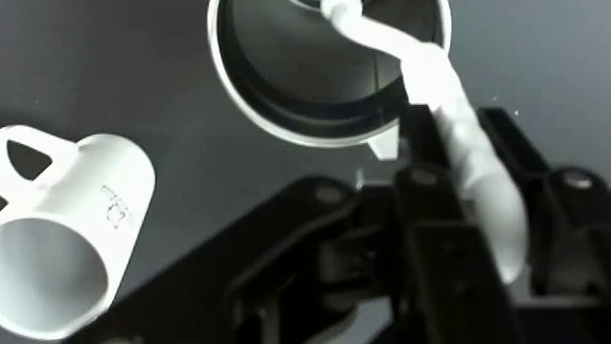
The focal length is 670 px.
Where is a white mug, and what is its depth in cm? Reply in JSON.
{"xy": [50, 250], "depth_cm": 43.9}
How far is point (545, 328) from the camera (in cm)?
9.1
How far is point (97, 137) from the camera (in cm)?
48.7
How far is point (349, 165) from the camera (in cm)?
50.6
